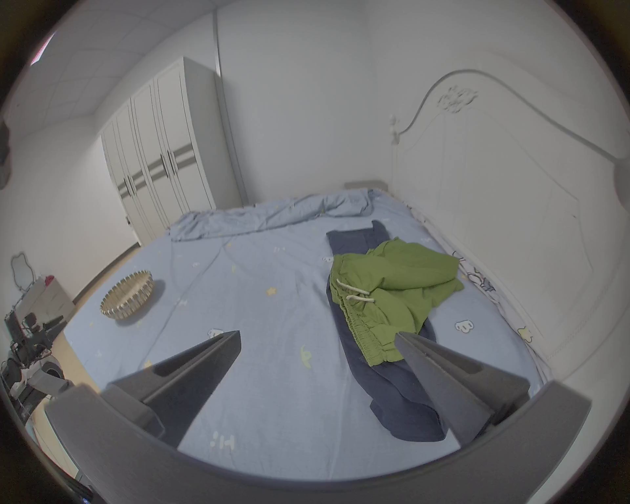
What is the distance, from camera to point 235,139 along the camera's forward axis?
149.3 cm

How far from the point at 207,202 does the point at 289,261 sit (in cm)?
128.4

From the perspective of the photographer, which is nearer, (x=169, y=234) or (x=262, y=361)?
(x=262, y=361)

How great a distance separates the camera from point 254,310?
432mm

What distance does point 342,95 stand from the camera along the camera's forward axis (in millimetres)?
1239

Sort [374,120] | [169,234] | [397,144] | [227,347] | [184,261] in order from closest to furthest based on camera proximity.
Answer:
[227,347] → [184,261] → [397,144] → [169,234] → [374,120]

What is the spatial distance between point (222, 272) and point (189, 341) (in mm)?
296

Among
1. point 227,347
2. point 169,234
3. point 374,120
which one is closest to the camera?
point 227,347

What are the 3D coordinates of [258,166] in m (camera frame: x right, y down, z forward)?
(-0.598, -0.912, 1.657)

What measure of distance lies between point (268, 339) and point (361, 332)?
8.37 inches

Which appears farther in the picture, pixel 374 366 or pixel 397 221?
pixel 397 221

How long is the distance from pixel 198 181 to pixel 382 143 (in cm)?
178.4

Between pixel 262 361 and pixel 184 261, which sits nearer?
pixel 262 361

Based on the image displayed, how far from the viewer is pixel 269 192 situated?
5.929 feet

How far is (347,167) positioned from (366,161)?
0.675 ft

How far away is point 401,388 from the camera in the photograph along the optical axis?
20.9 centimetres

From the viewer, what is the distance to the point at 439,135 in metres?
0.51

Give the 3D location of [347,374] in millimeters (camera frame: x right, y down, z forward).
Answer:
(61, 225, 269)

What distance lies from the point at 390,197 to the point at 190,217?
59.66 inches

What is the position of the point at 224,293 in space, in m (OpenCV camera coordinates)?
(-0.292, 0.133, 0.503)

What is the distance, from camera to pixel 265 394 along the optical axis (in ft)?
0.82

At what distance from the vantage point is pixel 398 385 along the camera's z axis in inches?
8.44

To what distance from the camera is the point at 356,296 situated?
15.03 inches
